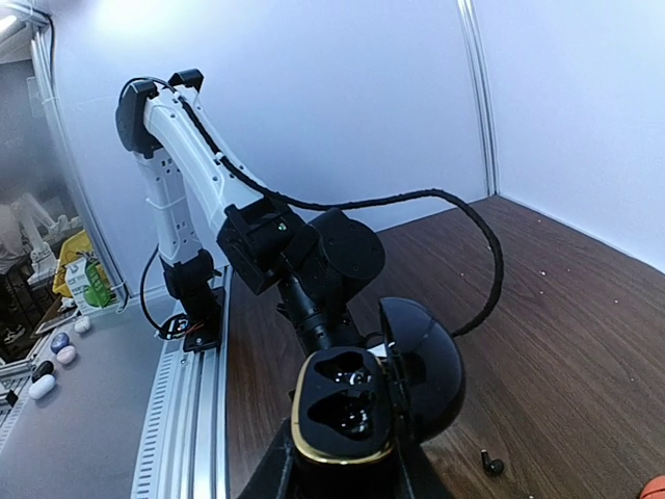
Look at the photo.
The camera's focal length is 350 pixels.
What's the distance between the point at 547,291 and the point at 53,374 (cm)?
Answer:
Estimated: 93.5 centimetres.
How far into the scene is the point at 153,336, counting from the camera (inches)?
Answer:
Depth: 23.8 inches.
